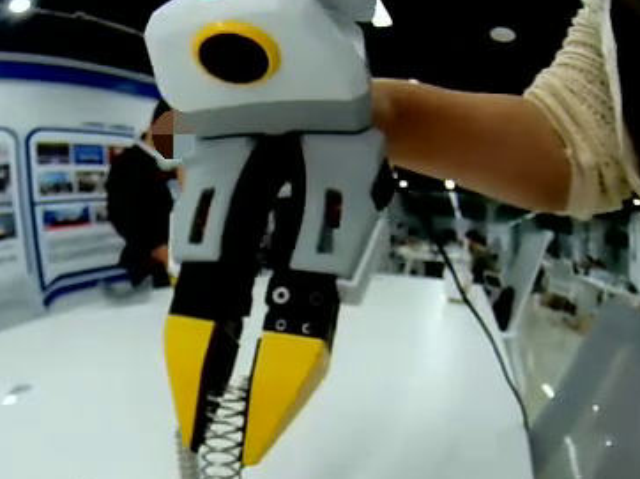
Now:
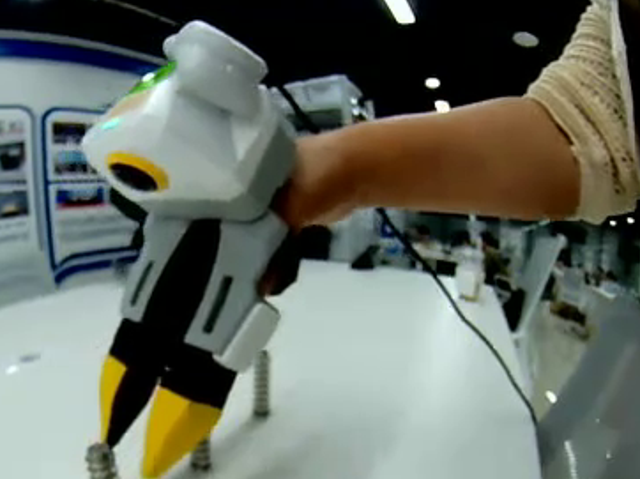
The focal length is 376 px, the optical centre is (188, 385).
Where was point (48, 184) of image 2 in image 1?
[34, 206]
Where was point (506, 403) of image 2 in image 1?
[499, 404]
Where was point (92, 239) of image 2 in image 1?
[80, 259]
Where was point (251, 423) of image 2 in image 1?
hidden
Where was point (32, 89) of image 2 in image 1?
[15, 110]
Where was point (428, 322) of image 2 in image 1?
[421, 322]
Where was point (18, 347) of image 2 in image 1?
[10, 376]
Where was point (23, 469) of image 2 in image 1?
out of view
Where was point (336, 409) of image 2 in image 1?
[328, 426]
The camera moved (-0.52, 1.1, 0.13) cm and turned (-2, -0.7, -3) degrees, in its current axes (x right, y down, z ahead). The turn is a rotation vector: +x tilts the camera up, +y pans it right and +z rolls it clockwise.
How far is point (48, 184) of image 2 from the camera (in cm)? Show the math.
Match in image 1: (34, 206)
Lens distortion: too large to triangulate
Depth ≈ 200.4 cm
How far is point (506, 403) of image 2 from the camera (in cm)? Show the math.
Match in image 1: (499, 404)
Lens distortion: too large to triangulate
Depth ≈ 30.1 cm
